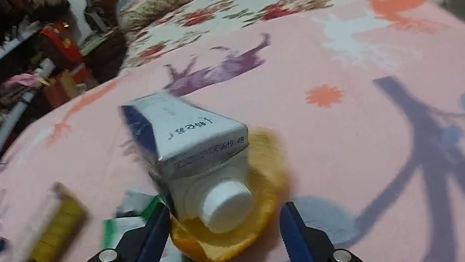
**Question:** I'm curious how wide the white cap is. (in mm) No need to be exact.
**Answer:** 25 millimetres

